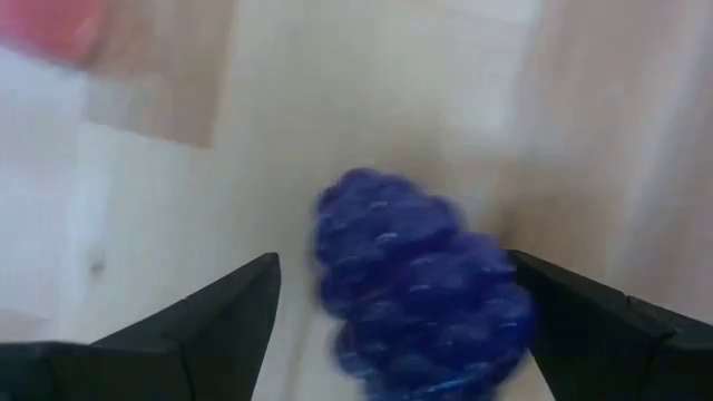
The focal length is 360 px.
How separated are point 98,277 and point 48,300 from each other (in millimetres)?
22

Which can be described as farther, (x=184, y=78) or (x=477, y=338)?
(x=184, y=78)

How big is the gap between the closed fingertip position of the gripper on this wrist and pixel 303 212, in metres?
0.03

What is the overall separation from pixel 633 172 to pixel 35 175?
0.644 feet

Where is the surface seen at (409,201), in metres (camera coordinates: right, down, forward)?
(0.014, 0.000, 0.096)

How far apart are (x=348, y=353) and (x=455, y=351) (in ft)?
0.09

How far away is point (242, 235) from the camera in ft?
0.40

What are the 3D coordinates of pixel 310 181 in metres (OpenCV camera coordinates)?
(-0.015, -0.007, 0.117)

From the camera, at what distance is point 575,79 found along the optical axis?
0.348 feet

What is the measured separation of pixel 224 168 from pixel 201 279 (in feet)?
0.13

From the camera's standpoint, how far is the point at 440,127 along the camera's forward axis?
0.11m

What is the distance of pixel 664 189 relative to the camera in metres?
0.11

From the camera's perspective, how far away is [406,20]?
109 millimetres

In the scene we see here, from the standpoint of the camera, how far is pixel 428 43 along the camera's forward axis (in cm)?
10.9

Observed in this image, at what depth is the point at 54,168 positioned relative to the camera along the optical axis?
0.408ft

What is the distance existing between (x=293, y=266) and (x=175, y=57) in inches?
3.08

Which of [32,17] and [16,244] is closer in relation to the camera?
[32,17]

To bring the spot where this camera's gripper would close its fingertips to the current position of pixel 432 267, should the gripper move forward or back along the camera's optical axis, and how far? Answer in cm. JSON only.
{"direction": "back", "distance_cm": 2.2}

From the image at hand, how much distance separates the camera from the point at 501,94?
10.9 centimetres

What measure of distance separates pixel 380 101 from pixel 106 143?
93mm

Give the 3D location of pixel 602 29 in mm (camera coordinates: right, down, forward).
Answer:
(71, -50, 104)

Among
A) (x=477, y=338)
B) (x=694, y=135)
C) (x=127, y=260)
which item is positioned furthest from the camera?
(x=127, y=260)

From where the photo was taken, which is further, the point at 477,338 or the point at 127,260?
the point at 127,260

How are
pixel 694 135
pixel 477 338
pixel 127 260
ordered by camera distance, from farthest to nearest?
pixel 127 260 > pixel 694 135 > pixel 477 338

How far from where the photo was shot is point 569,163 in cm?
10.9

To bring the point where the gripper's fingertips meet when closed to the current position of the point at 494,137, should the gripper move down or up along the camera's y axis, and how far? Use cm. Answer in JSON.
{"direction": "up", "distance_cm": 3.8}

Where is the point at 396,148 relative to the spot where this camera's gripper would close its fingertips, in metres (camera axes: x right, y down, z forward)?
(0.002, -0.035, 0.004)
